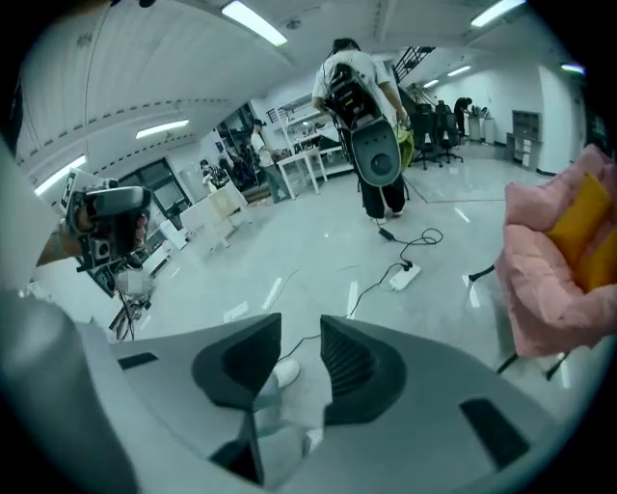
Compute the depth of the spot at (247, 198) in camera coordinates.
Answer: 457 cm.
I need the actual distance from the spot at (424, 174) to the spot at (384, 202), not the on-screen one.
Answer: 151 cm.
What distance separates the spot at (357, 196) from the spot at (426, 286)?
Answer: 156 cm.
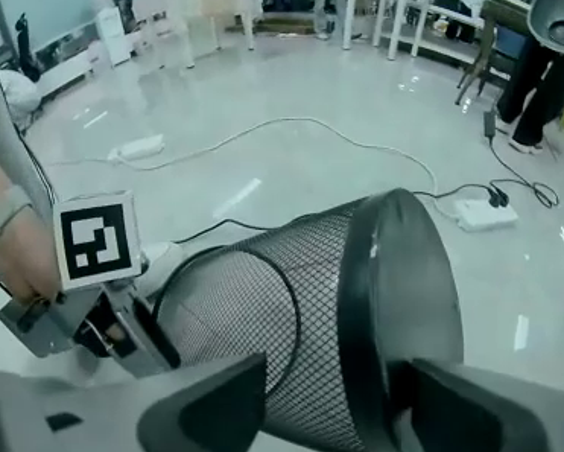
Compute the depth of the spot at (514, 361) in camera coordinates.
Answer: 26 cm.
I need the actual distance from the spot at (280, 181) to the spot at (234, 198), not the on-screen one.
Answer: 13 cm.
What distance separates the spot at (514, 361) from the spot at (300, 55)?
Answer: 236 cm.
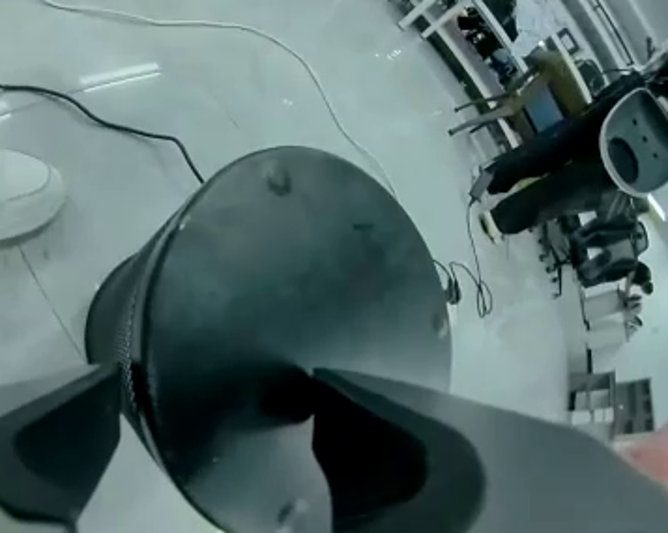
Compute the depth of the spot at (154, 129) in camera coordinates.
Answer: 33 cm.
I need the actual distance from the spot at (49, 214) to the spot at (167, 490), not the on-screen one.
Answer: 37 cm.
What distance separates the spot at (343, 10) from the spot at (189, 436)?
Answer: 165 cm.
